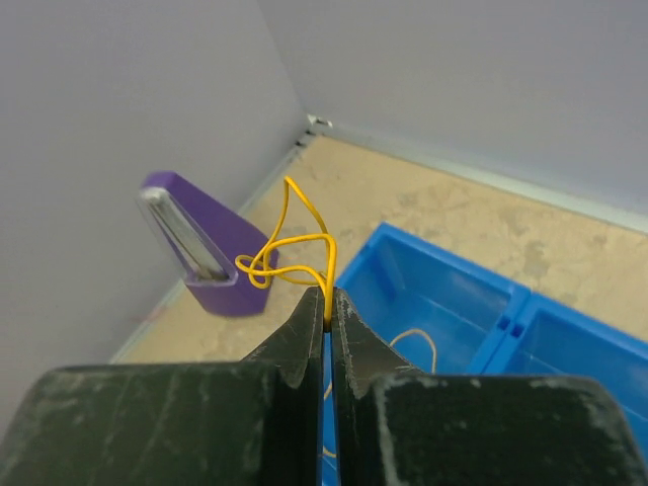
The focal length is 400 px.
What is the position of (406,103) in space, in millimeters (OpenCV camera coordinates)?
(103, -201, 548)

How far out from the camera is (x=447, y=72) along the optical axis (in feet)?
1.528

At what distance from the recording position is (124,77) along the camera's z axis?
0.481 metres

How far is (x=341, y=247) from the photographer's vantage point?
0.539 meters

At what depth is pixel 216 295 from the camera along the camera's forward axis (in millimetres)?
496

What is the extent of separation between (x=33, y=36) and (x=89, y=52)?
0.169ft

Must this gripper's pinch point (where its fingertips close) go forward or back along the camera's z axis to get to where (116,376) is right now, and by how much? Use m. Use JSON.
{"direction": "back", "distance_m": 0.116}

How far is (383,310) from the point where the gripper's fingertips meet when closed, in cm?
32.0

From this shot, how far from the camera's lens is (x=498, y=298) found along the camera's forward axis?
0.339 m

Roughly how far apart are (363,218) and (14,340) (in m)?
0.478

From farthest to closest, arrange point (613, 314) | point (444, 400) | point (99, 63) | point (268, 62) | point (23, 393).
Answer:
point (268, 62) > point (23, 393) > point (99, 63) > point (613, 314) > point (444, 400)

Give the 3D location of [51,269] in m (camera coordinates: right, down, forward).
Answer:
(-0.358, 0.026, 0.501)

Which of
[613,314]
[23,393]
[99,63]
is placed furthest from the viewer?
[23,393]

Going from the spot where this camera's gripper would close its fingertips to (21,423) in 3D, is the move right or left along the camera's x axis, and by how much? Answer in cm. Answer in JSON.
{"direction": "left", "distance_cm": 2.3}

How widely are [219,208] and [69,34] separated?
242 mm

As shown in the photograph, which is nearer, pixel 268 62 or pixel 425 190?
pixel 425 190

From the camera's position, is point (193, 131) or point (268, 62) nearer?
point (193, 131)

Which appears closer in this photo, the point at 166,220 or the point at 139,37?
the point at 166,220

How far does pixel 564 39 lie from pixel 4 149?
0.571m

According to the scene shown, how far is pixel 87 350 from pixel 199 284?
0.792 feet

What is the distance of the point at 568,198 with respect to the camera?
0.476 meters

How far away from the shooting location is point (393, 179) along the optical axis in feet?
1.881

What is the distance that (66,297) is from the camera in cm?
52.9

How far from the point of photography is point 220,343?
520 mm

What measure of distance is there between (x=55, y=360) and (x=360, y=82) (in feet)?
1.914

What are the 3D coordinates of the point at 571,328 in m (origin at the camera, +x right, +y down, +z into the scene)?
(0.182, 0.060, 0.300)

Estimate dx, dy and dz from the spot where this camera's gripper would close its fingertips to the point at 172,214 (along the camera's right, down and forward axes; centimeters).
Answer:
(-16.5, -5.5, 26.6)
